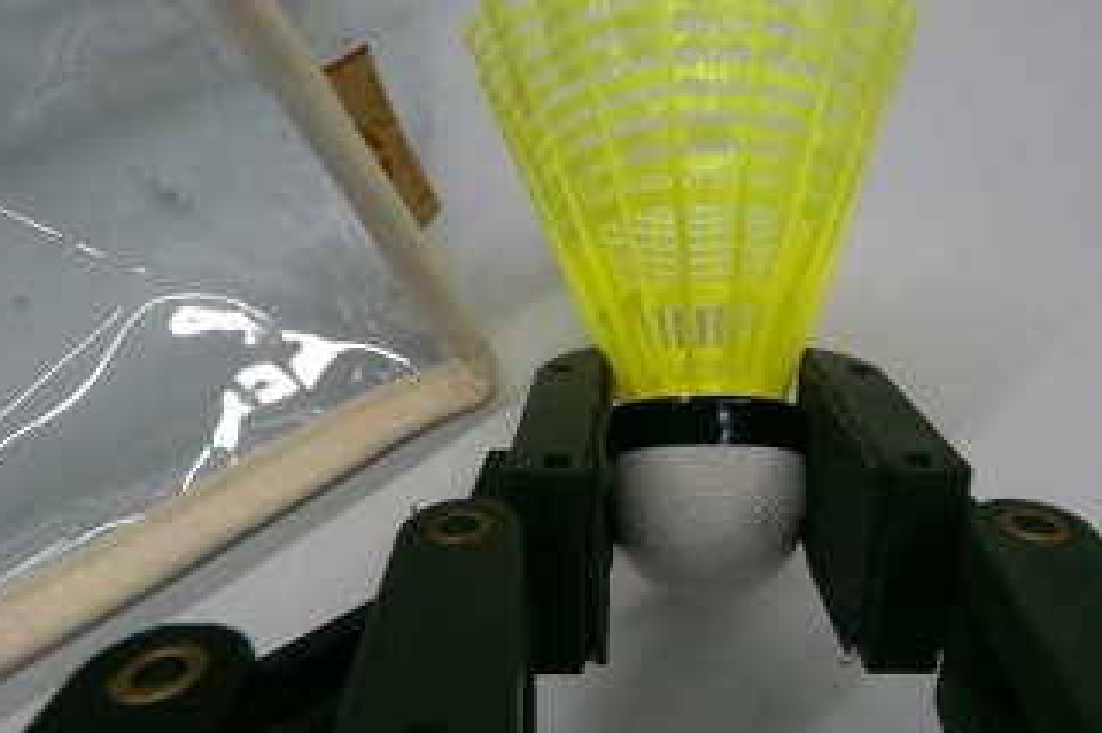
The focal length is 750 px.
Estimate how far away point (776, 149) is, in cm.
8.1
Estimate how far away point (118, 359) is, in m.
0.147
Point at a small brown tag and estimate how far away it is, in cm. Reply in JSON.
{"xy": [352, 73], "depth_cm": 12.1}
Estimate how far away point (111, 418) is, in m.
0.141
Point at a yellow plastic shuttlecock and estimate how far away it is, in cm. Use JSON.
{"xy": [687, 111], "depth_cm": 7.8}
